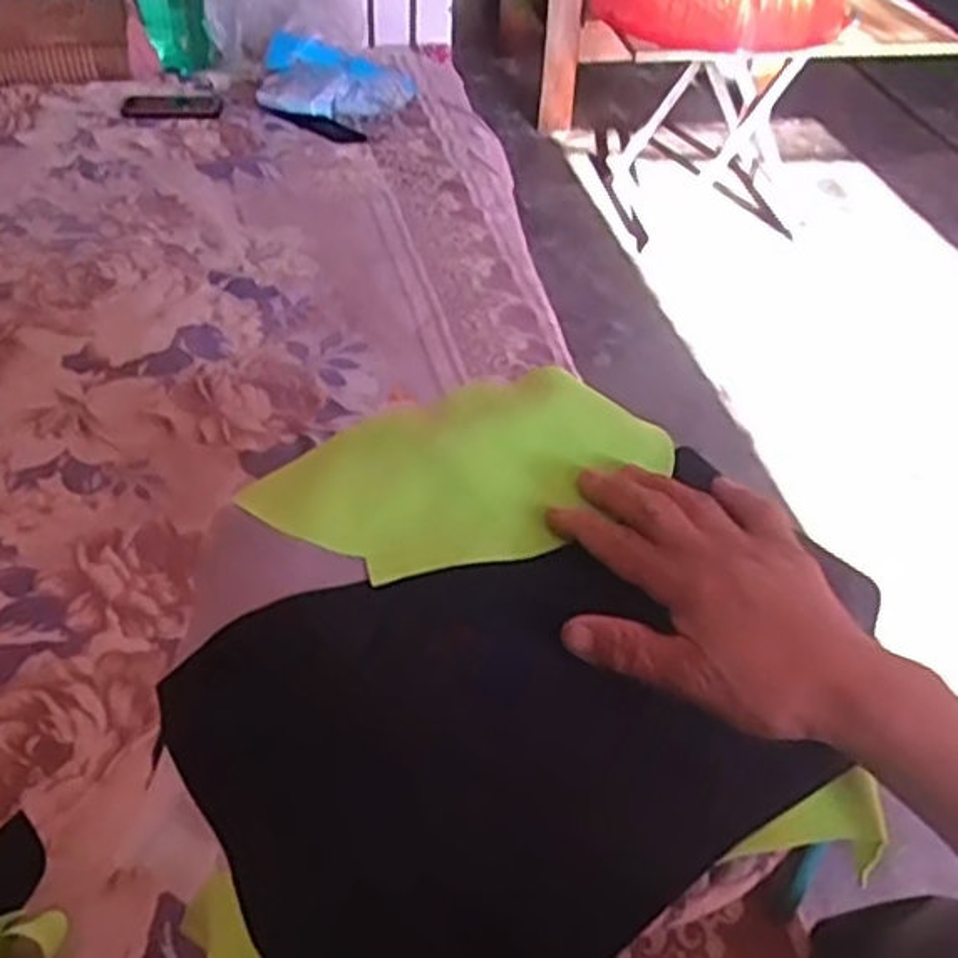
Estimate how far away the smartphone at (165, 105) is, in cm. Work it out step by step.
Opposite edges: (121, 107), (222, 107)
Physical size across the line of sight ~ 14.7 cm
Size in the image = 222 - 121 = 101 px
Focal length ~ 960 px
Distance from the camera = focal length * physical size / size in the image = 960 * 14.7 / 101 = 139.7 cm
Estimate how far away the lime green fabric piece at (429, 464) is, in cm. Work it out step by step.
Opposite edges: (290, 537), (652, 424)
Physical size across the line of sight ~ 18.0 cm
Size in the image = sqrt((652 - 290)**2 + (537 - 424)**2) = 379 px
Distance from the camera = focal length * physical size / size in the image = 960 * 18.0 / 379 = 45.6 cm
